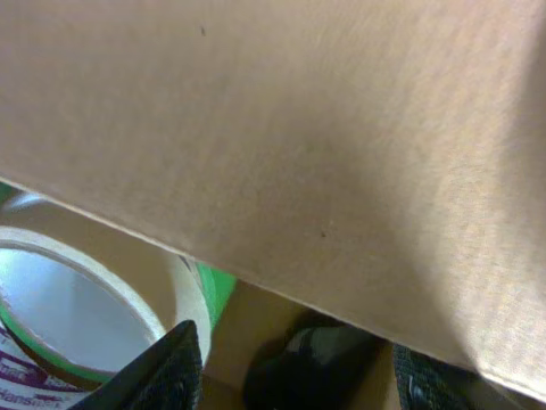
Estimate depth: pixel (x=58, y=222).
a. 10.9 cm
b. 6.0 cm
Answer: a. 10.9 cm
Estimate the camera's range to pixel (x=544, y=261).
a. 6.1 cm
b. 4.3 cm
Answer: a. 6.1 cm
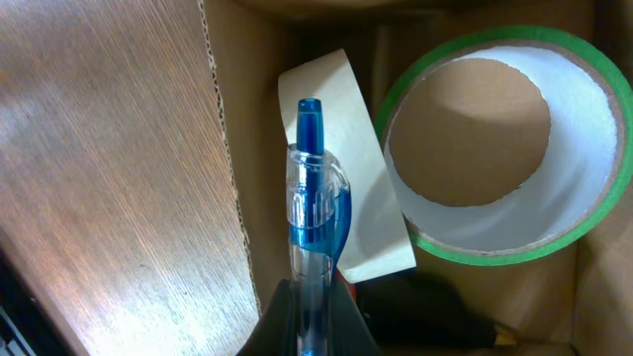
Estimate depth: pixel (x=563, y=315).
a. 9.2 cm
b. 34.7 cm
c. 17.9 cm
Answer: c. 17.9 cm
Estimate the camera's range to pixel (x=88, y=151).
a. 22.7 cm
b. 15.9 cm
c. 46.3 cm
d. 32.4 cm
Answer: a. 22.7 cm
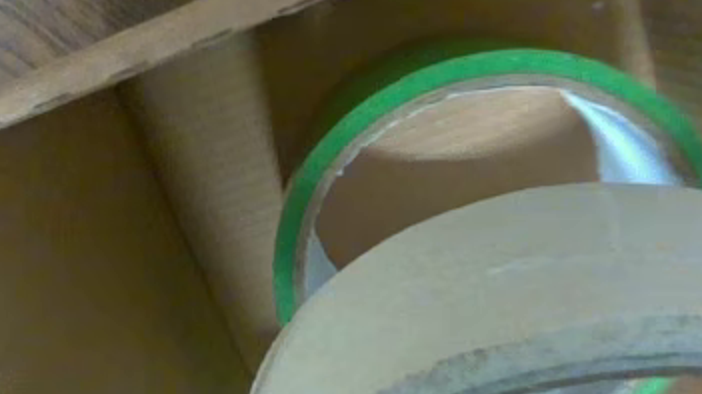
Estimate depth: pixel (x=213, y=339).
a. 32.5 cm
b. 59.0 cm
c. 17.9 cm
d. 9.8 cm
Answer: c. 17.9 cm
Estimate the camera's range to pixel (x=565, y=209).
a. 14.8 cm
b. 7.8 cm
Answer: b. 7.8 cm
